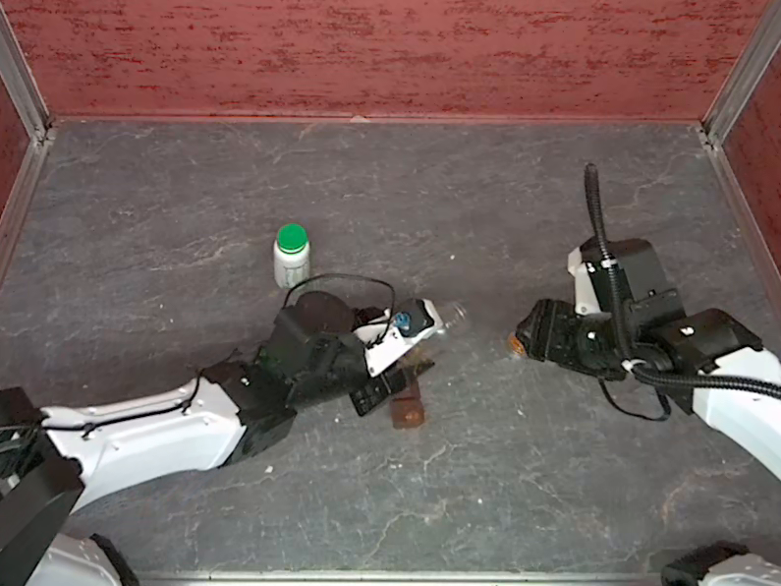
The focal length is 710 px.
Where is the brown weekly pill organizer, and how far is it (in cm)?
(407, 408), 90.1 cm
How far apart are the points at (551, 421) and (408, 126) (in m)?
0.546
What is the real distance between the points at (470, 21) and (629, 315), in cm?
59.0
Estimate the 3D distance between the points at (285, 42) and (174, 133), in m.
0.260
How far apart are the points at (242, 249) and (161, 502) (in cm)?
37.1
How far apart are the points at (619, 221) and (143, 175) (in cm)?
76.6
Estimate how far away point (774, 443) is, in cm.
51.9
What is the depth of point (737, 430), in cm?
55.1
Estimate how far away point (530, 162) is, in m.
1.186
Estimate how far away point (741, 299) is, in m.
1.022
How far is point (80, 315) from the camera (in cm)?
101.0
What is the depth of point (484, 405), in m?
0.922
